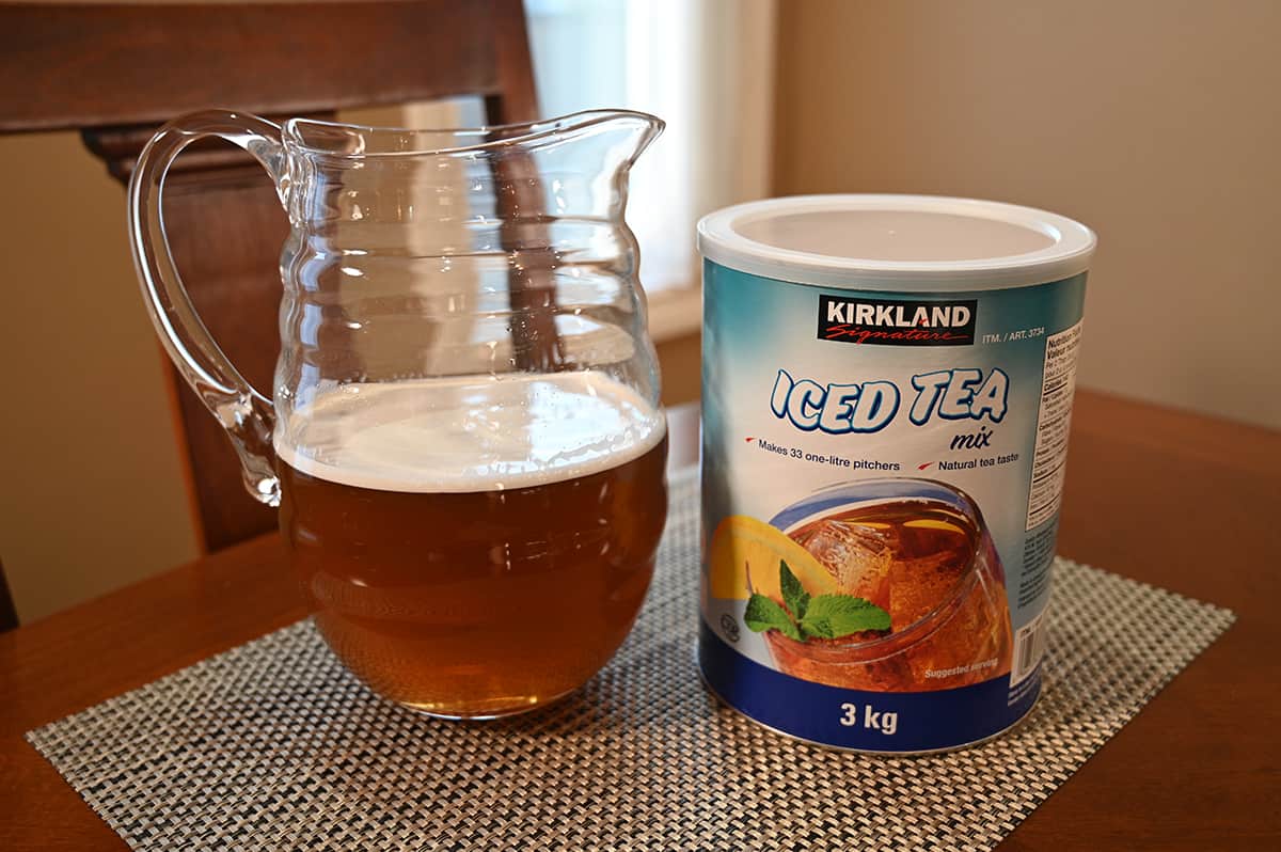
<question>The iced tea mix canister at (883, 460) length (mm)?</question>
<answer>About 219 millimetres.</answer>
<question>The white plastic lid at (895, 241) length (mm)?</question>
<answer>About 171 millimetres.</answer>
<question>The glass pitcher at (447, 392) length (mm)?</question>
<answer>About 243 millimetres.</answer>
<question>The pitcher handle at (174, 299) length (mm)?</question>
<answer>About 163 millimetres.</answer>
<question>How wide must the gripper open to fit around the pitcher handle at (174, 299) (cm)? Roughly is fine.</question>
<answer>I'd estimate 7 centimetres.</answer>
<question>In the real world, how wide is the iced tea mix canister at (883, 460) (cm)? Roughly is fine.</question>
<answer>Around 14 centimetres across.</answer>
